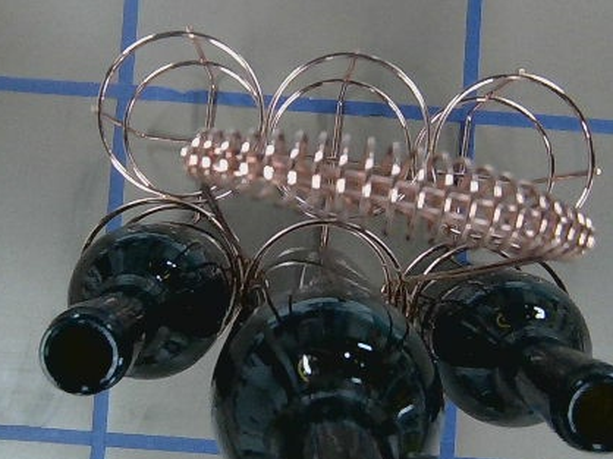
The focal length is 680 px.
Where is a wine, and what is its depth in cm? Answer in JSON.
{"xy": [151, 283], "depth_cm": 27.2}
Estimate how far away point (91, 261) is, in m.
0.296
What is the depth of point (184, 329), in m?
0.290
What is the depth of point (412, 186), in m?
0.160
